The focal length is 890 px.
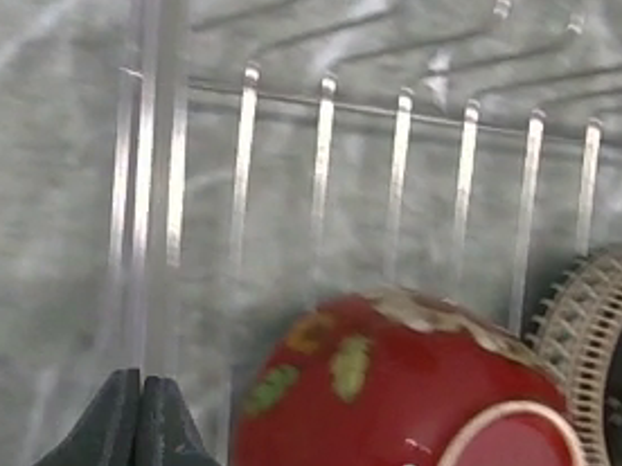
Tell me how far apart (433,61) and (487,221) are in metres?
0.068

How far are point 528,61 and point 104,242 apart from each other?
0.648 ft

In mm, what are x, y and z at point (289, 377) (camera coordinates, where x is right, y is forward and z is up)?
(-7, 278, -46)

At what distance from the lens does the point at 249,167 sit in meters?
0.318

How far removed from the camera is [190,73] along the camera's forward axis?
0.307 m

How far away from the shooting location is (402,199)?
35.2 cm

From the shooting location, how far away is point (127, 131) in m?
0.295

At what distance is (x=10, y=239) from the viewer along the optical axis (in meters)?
0.274

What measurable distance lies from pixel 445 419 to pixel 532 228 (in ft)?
0.507

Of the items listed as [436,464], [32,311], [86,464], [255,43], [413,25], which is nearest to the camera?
[86,464]

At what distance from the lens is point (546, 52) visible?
0.389 metres

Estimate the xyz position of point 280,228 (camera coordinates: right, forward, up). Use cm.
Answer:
(-1.2, 32.4, 0.1)

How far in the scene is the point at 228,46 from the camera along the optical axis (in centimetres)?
31.5

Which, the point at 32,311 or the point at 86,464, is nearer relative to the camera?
the point at 86,464

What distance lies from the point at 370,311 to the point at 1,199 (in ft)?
0.404

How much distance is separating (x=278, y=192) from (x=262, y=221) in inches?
0.49

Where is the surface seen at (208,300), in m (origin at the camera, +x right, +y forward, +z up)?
(-0.036, 0.310, -0.024)

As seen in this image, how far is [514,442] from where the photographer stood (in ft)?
0.849

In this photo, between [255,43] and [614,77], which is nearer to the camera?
[255,43]

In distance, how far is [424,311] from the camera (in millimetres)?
283

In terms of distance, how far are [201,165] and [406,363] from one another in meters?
0.102

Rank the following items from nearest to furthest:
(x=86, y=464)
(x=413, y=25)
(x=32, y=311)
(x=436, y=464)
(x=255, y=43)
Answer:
(x=86, y=464) < (x=436, y=464) < (x=32, y=311) < (x=255, y=43) < (x=413, y=25)

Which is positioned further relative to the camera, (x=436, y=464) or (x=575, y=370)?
(x=575, y=370)
